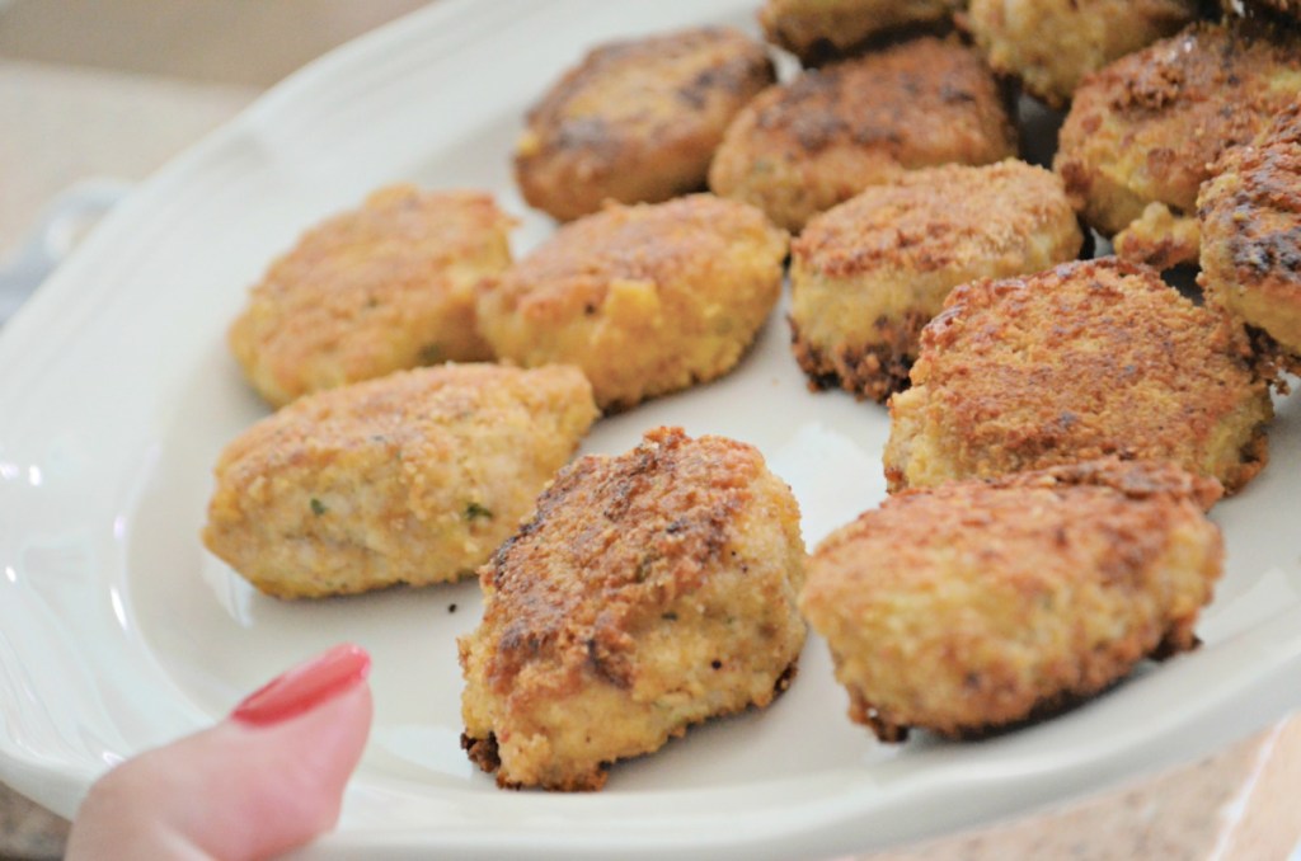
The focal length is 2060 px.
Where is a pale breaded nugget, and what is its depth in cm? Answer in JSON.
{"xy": [1011, 592], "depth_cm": 23.0}
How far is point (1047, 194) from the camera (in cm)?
31.0
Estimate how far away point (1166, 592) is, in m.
0.233
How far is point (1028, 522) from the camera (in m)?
0.239
